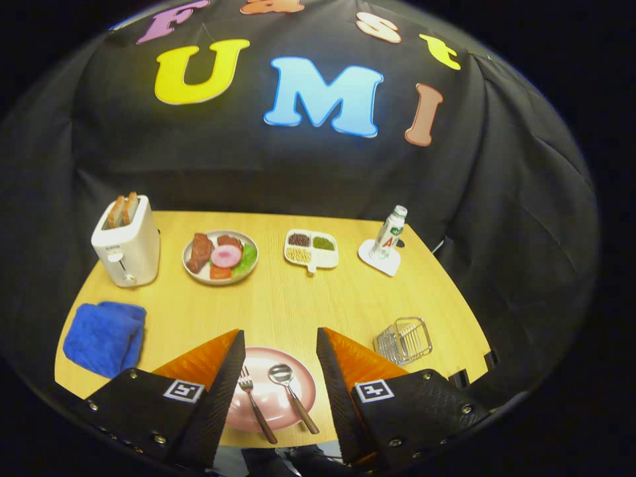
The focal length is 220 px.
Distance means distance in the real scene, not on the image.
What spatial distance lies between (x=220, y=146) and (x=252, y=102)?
19.0 centimetres

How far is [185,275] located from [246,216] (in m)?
0.360

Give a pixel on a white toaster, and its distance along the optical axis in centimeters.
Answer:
(126, 248), 28.8 centimeters

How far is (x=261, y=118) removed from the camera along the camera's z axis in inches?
21.51

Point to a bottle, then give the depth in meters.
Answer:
(389, 233), 0.631 meters

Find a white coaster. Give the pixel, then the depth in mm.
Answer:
[379, 258], 679 mm

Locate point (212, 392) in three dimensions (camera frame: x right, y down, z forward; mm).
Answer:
(-40, 73, 60)

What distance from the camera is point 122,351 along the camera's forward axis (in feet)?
0.653

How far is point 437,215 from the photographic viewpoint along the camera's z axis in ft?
3.152

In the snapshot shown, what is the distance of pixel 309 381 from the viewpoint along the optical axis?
295 millimetres

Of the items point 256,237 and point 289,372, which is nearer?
point 289,372

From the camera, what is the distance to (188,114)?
464mm

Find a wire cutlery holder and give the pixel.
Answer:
(403,339)

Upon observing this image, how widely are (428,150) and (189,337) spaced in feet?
3.404

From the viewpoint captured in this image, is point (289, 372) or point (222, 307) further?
point (222, 307)

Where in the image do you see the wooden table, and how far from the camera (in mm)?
[287, 305], 461 mm

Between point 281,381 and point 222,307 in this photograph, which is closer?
point 281,381

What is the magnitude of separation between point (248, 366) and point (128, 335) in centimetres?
22.9

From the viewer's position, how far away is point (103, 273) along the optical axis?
0.360 metres

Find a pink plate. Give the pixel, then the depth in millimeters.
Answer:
(273, 396), 263 millimeters

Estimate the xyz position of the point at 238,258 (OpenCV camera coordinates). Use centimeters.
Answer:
(-20.1, 5.7, 52.5)

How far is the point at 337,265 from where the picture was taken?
2.058ft

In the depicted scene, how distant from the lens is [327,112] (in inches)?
22.90
